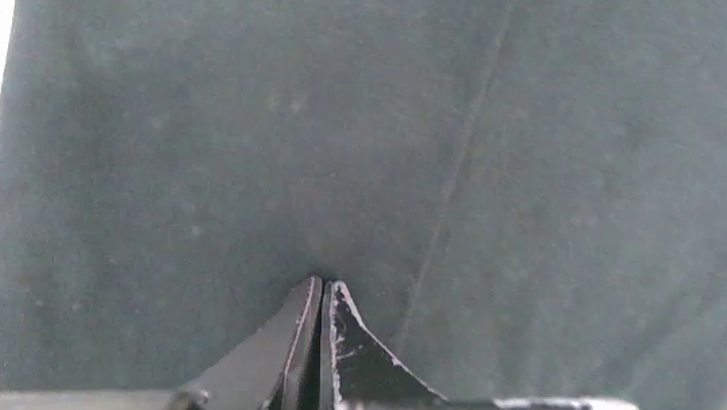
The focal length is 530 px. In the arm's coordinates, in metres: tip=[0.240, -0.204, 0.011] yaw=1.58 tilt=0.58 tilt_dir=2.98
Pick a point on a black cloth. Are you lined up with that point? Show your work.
Black cloth: at (473, 98)
Spot straight below the gripper: (322, 286)
Error right in the picture ≈ 0.042 m
Error up in the picture ≈ 0.053 m
Picture right, in the arm's axes = (cos(yaw), sin(yaw)) = (cos(1.58), sin(1.58)) = (-0.009, 1.000)
Picture up, in the arm's axes = (-sin(yaw), cos(yaw)) = (-1.000, -0.009)
Move = error right × picture right + error up × picture up = 0.042 × (-0.009, 1.000) + 0.053 × (-1.000, -0.009) = (-0.053, 0.042) m
Goal = tip + move = (0.240, -0.204) + (-0.053, 0.042) = (0.187, -0.162) m
Length of the move = √((-0.053)² + 0.042²) = 0.068 m
Lined up (within 0.02 m)? 0.068 ≥ 0.02, so no
